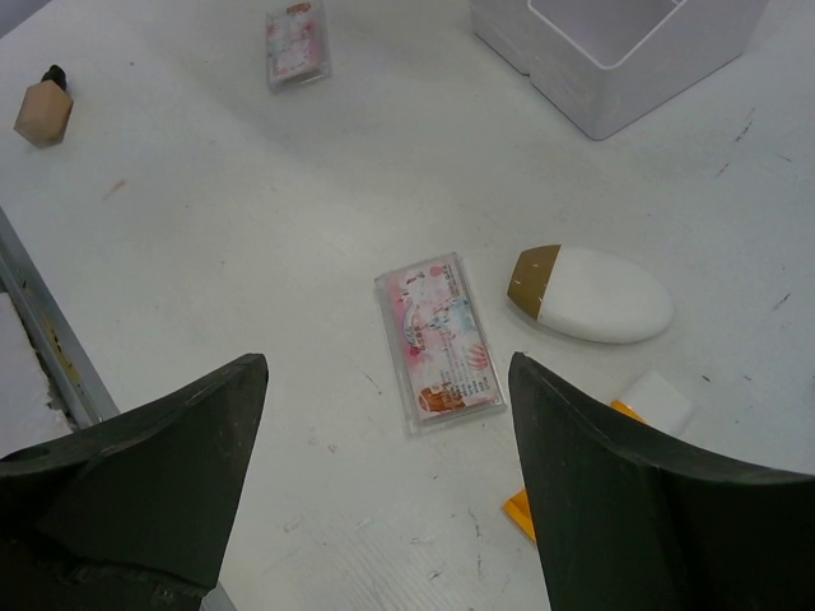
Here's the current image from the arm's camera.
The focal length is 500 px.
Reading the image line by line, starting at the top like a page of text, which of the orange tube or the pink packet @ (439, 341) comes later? the orange tube
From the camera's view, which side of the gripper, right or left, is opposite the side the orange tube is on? left
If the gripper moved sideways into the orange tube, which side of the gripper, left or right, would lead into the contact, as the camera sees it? right
